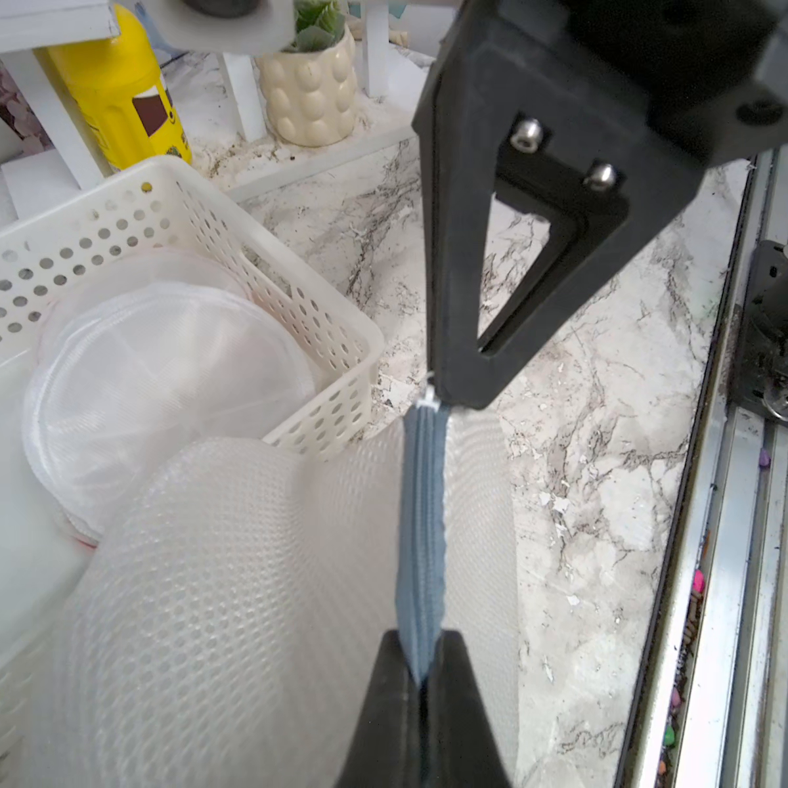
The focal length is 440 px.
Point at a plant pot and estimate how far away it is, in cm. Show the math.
Location: (306, 80)
Opposite edges: (266, 103), (356, 82)
Apparent span = √((356 − 266)² + (103 − 82)²) = 92 px
Physical span ≈ 9.2 cm
Distance from the camera = focal length × physical span ÷ apparent span = 440 × 9.2 ÷ 92 = 44.0 cm
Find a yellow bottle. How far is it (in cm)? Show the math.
Location: (109, 72)
Opposite edges: (85, 120), (162, 78)
Apparent span = √((162 − 85)² + (120 − 78)²) = 88 px
Physical span ≈ 6.9 cm
Distance from the camera = focal length × physical span ÷ apparent span = 440 × 6.9 ÷ 88 = 34.5 cm
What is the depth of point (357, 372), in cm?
25.6
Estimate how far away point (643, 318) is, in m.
0.40
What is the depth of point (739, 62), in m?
0.08
